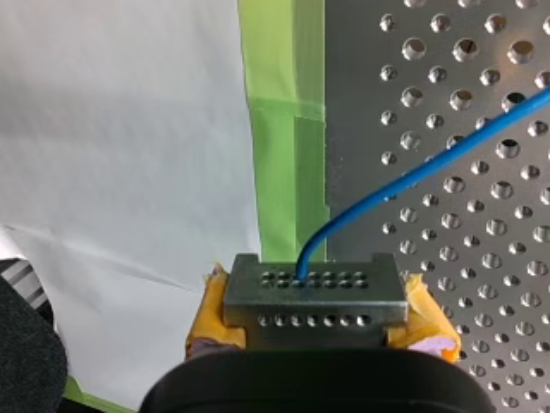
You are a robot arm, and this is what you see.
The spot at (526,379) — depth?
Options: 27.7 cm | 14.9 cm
27.7 cm
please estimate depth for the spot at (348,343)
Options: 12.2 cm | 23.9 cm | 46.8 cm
12.2 cm
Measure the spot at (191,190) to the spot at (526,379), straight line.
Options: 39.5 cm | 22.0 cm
22.0 cm
